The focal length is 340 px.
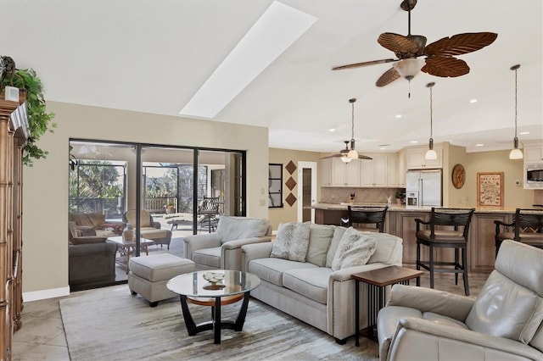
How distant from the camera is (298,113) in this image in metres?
5.63

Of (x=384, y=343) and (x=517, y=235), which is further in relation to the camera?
(x=517, y=235)

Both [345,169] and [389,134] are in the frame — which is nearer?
[389,134]

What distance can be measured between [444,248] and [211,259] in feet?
11.6

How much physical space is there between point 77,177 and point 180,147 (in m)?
1.45

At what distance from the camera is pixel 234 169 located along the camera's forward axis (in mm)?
5914

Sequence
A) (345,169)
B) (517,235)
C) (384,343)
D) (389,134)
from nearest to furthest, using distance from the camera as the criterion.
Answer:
(384,343), (517,235), (389,134), (345,169)

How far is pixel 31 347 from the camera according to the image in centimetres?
286

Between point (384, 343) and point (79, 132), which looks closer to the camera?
point (384, 343)

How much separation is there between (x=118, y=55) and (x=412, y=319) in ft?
11.8

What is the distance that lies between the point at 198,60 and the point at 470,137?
5.66 m

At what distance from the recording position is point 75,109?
430 centimetres

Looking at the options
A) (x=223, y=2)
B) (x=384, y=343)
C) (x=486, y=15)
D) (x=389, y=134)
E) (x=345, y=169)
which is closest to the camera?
(x=384, y=343)

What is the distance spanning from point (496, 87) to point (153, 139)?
208 inches

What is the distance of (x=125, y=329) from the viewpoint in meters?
3.17

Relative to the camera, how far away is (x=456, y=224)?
4.35m

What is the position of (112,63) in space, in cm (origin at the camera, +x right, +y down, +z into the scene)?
(-172, -127, 371)

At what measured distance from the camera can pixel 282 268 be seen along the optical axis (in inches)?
140

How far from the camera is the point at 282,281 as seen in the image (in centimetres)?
341

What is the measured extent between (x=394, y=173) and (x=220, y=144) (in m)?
5.55

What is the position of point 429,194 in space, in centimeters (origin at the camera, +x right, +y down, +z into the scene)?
(355, 31, 770)

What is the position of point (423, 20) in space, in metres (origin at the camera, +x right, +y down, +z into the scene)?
(1.60, -1.68, 3.60)

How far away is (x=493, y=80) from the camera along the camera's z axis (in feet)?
16.9
